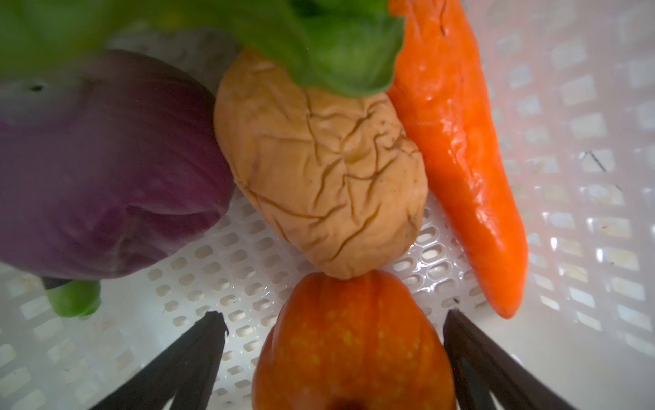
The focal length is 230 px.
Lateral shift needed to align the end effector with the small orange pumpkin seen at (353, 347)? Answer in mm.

7 right

